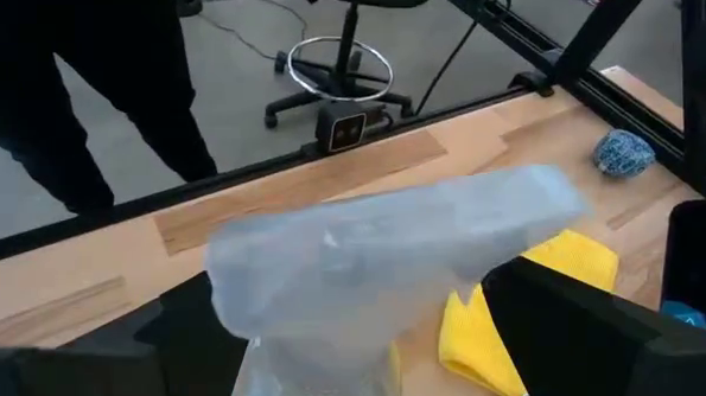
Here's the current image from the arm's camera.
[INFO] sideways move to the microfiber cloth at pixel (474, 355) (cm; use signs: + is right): 10.1
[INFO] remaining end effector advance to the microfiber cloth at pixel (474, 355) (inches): 6.1
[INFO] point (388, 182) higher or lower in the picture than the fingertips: higher
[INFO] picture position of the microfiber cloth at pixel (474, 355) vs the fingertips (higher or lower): lower
